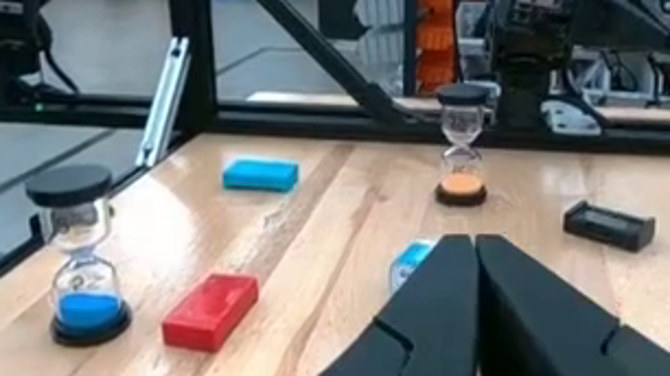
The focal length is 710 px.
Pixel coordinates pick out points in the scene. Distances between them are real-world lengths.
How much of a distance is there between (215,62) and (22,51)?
19.9 centimetres

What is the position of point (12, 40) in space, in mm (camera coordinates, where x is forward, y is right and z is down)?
(754, -330, -153)

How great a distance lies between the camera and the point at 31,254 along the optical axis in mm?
545

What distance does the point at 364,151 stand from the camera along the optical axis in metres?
0.747

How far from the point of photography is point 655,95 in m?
2.076

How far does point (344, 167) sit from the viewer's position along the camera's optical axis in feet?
2.315

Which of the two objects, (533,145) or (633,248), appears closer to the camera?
(633,248)

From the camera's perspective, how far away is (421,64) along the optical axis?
106.60 inches

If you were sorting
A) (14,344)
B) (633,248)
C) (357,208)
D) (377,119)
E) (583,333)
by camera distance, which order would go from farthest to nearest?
1. (377,119)
2. (357,208)
3. (633,248)
4. (14,344)
5. (583,333)

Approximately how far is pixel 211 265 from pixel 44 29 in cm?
42.2

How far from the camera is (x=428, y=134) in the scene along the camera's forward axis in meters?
0.761

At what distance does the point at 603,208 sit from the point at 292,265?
250 millimetres

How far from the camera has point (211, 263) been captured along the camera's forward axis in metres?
0.527

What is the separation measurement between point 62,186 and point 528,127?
47.6 centimetres

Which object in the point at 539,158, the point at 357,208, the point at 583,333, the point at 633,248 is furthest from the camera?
the point at 539,158

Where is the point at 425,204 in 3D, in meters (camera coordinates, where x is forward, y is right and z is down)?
(0.613, 0.080, 0.013)

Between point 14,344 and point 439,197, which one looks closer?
point 14,344

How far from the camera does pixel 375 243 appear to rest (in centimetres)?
54.5

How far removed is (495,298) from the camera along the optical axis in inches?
3.29

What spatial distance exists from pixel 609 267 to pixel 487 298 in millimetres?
452

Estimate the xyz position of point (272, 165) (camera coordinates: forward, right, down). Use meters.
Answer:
(0.670, -0.056, -0.022)

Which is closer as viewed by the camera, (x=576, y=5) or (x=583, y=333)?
(x=583, y=333)

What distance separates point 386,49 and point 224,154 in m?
2.188
